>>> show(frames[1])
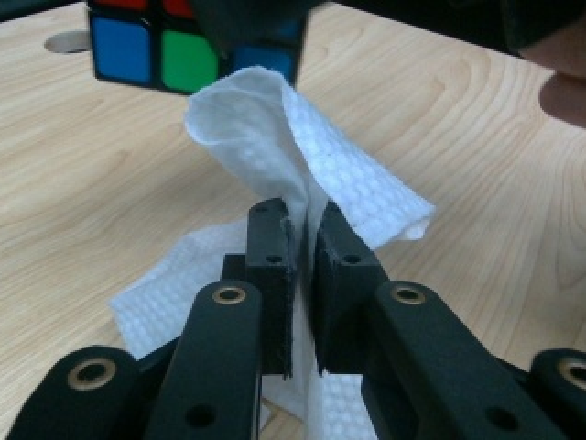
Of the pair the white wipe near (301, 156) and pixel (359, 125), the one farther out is pixel (359, 125).
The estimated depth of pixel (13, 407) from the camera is 127 mm.
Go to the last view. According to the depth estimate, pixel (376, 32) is 383 mm from the camera.
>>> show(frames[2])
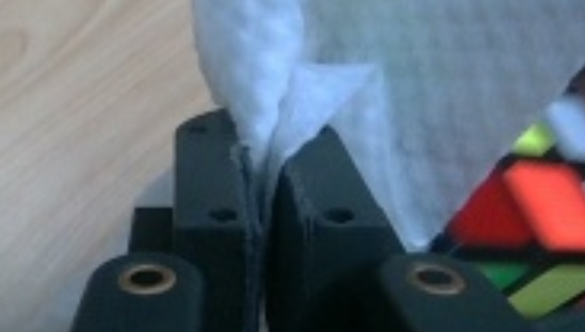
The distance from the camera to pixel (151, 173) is 232 mm.
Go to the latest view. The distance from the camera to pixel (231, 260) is 80 mm.
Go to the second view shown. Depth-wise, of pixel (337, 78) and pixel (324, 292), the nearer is pixel (324, 292).
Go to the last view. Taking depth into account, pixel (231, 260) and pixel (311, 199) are 12 mm apart.
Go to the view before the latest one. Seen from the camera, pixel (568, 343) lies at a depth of 167 mm.
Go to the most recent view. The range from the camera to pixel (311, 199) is 84 mm.
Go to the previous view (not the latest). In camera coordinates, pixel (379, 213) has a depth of 100 mm.
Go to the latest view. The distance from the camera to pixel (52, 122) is 230 mm.
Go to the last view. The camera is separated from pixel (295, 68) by 103 mm.
